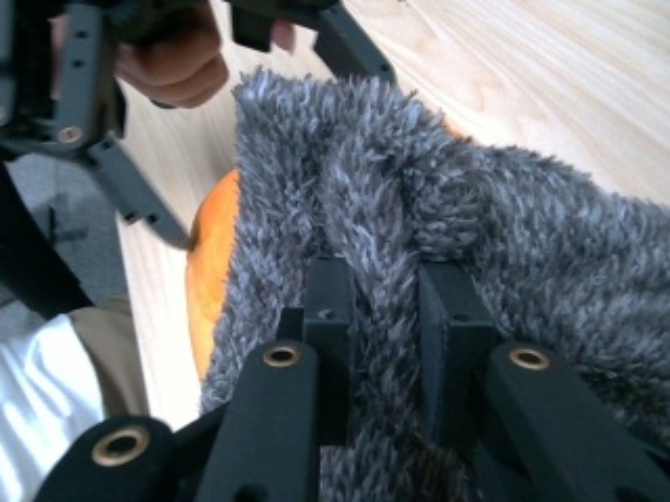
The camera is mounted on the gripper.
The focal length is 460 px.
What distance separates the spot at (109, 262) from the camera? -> approximately 50.2 in
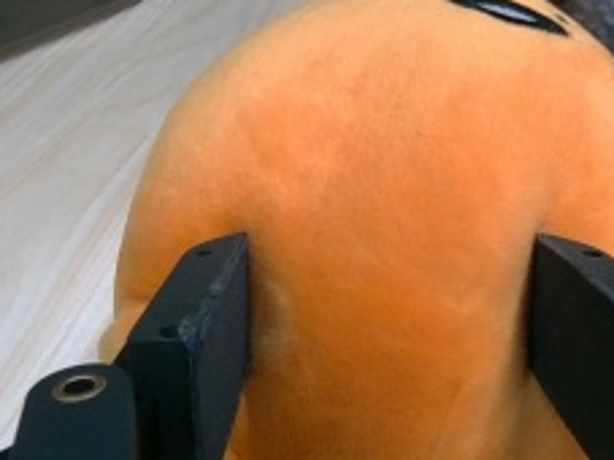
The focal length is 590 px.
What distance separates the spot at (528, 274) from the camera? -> approximately 3.6 in
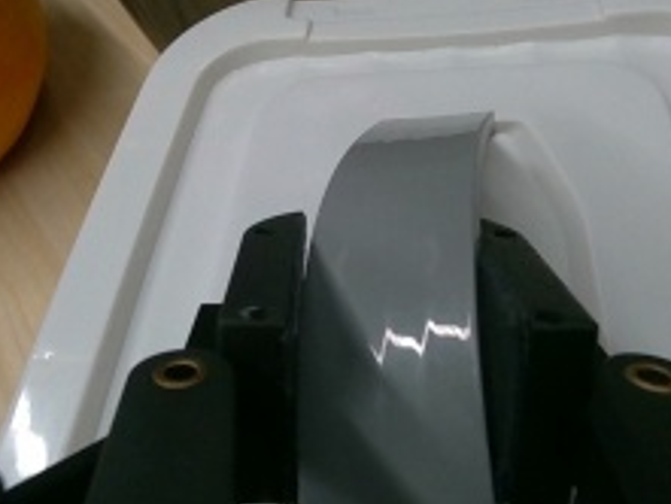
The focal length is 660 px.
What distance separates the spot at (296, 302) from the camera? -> approximately 3.2 in
